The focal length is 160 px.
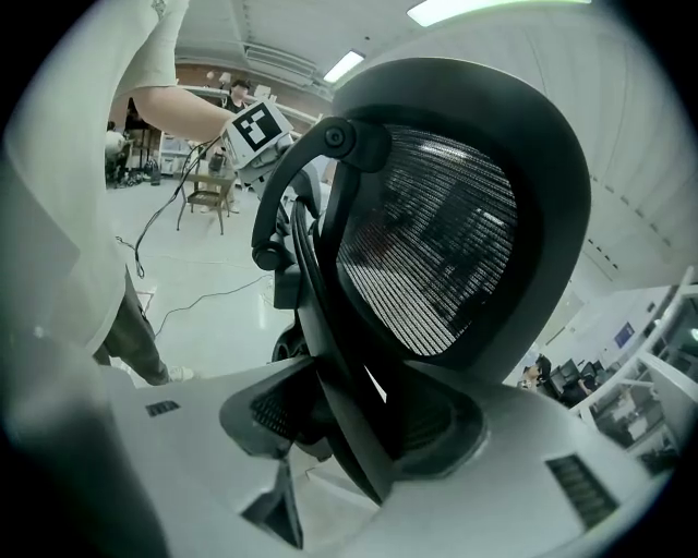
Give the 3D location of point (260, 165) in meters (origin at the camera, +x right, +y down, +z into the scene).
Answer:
(-0.121, -0.156, 0.179)

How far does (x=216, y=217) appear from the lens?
1.773 metres

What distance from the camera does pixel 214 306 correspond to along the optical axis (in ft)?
3.332

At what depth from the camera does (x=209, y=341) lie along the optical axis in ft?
2.748

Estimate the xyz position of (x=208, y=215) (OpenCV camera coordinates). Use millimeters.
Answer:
(-1898, -885, 1732)

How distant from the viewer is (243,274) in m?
1.385

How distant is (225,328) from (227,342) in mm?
111

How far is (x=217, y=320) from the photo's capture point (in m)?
0.961

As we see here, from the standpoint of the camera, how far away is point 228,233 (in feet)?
5.481

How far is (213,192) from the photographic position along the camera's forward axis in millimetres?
1399

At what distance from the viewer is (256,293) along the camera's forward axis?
4.282ft

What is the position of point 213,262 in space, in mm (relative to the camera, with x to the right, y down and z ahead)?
(-1289, -179, 1289)

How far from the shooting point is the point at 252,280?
1.379 meters
